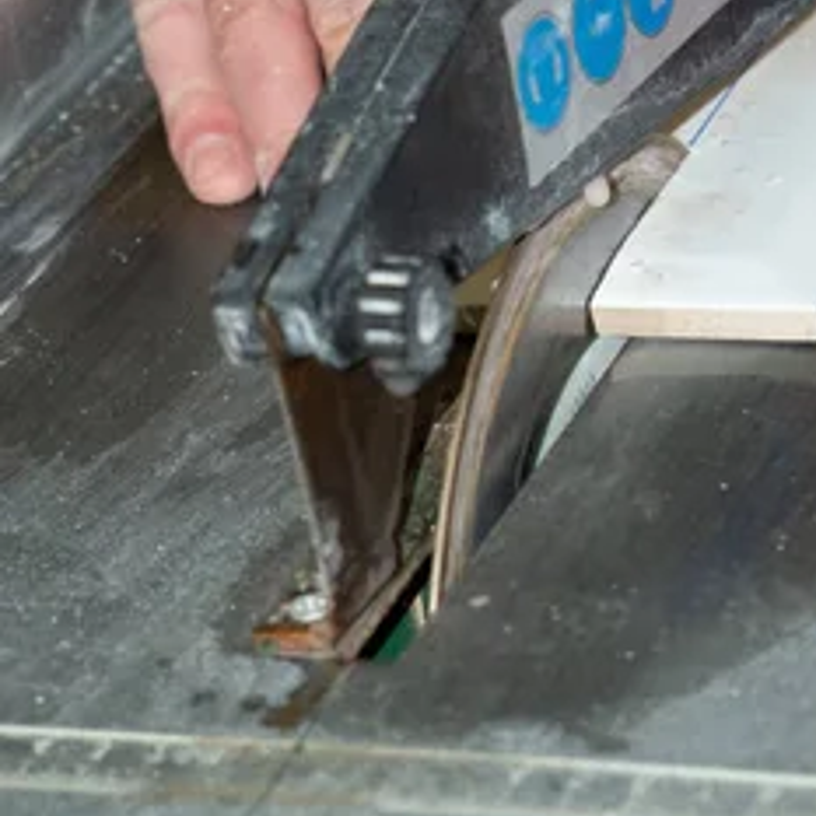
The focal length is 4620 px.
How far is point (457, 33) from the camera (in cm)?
76.3
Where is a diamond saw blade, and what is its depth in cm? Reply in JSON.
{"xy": [537, 358], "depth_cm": 80.7}
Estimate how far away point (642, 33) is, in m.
0.82
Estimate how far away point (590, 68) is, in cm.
80.7
